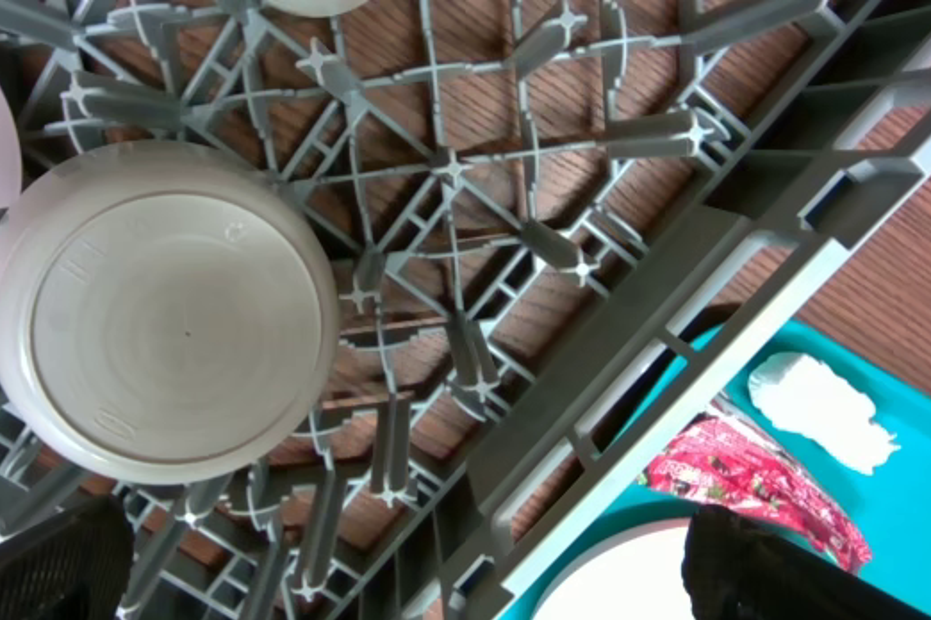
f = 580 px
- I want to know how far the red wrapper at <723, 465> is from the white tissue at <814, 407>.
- 5 cm.
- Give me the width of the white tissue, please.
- 3 cm.
